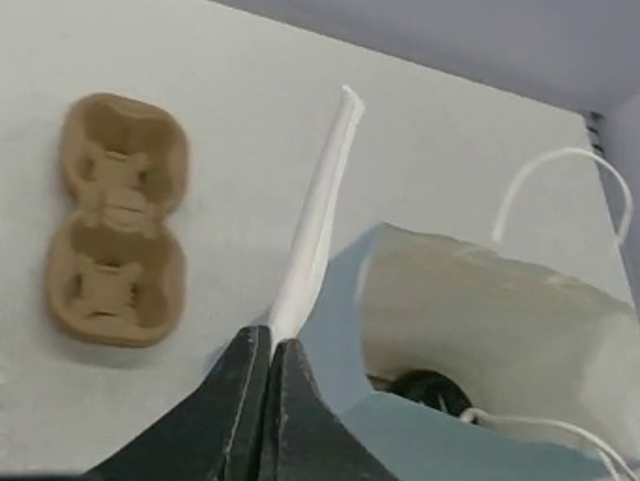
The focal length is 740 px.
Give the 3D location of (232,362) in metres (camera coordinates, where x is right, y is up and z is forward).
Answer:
(-0.015, -0.020, 0.122)

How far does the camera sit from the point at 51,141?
632 millimetres

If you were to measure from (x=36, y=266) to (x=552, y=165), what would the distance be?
0.68 metres

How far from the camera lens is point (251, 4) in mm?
841

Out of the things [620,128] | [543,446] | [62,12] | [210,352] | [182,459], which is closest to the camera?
[182,459]

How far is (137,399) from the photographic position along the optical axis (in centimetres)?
58.0

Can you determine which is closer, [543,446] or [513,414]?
[543,446]

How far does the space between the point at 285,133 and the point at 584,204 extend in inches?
17.51

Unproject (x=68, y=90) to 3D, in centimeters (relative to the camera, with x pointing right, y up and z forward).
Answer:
(-22.8, 13.5, 66.2)

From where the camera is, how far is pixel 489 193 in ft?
2.94

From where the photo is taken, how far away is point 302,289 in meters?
0.16

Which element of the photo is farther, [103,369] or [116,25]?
[116,25]

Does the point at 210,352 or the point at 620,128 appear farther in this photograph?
the point at 620,128

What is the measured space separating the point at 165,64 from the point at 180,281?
26.0 cm

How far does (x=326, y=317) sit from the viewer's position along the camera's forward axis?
1.399ft

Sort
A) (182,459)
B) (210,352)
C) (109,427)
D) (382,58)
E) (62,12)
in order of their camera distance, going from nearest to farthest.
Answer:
(182,459)
(109,427)
(210,352)
(62,12)
(382,58)

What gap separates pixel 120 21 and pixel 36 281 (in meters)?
0.29

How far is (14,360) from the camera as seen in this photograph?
1.784 feet

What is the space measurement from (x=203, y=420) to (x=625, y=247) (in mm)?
1057

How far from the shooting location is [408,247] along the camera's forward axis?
0.45 metres

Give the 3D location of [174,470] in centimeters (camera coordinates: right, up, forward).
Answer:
(-1.6, -2.5, 7.8)

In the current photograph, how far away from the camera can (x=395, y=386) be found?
1.886 ft

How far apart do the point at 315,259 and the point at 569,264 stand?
31.69 inches
